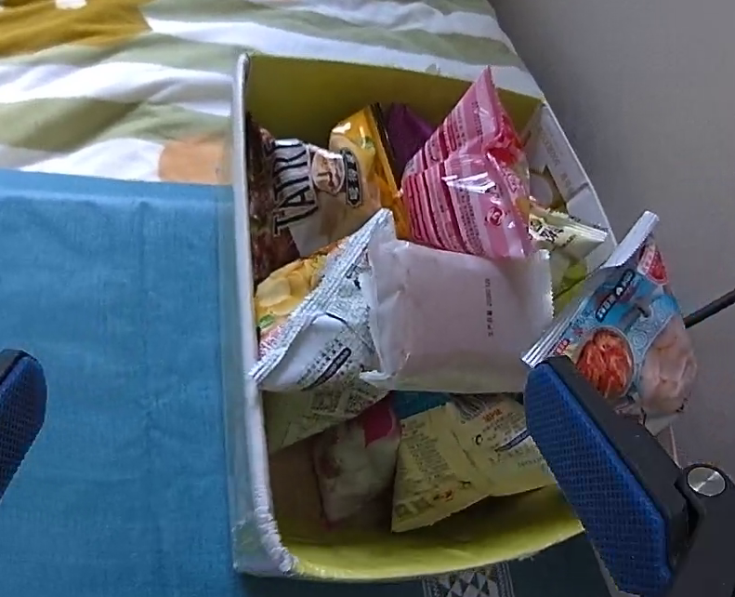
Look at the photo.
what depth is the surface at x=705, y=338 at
86.2 cm.
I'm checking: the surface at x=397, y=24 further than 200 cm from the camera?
No.
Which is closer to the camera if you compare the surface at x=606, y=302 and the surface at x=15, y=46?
The surface at x=606, y=302.
